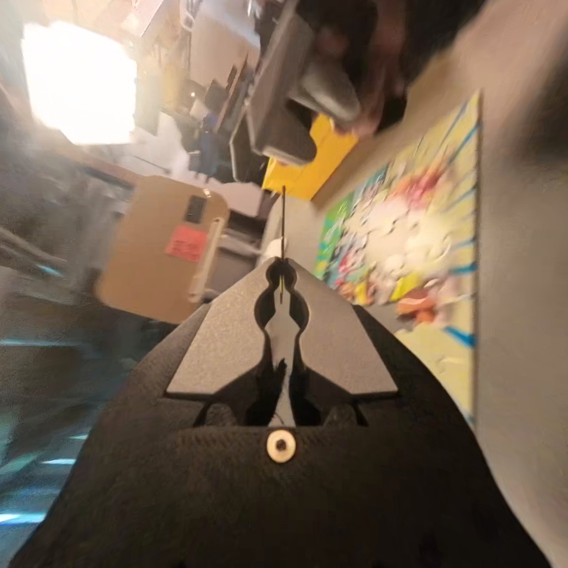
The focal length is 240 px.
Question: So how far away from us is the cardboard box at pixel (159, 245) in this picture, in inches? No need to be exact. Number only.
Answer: 23

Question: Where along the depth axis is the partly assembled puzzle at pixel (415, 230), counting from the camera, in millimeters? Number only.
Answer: 216

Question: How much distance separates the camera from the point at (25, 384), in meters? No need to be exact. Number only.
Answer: 3.34

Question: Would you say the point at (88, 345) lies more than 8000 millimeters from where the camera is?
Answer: No.

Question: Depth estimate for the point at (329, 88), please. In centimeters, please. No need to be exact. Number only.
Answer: 13

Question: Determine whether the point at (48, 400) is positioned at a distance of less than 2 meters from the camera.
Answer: No.

